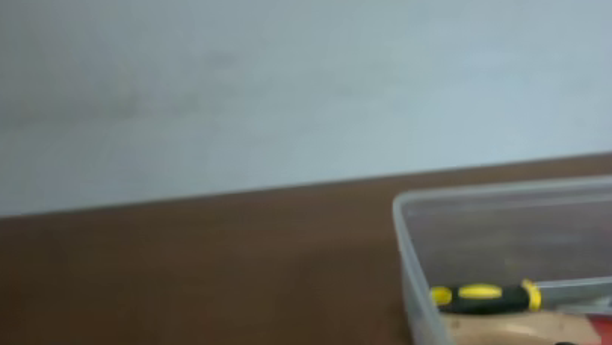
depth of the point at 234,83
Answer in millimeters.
585 mm
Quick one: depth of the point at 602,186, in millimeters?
392 mm
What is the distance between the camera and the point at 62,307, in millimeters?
453 mm
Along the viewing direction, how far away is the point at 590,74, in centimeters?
61.9 cm
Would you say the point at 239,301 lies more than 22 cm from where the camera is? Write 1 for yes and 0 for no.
1
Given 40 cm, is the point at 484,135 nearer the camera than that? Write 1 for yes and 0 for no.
0
